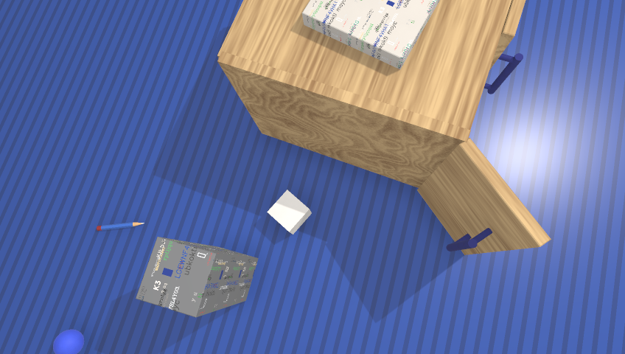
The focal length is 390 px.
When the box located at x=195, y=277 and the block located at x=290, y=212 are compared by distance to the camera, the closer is the box.
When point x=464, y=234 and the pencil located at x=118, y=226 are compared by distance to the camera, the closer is point x=464, y=234.
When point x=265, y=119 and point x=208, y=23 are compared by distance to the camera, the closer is point x=265, y=119.
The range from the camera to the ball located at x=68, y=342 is 24 inches.
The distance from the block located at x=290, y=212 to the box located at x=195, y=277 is 9 inches.
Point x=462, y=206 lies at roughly 20 inches from the camera.
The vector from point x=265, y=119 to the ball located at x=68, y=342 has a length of 19 inches.
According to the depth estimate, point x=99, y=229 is 27 inches from the camera.
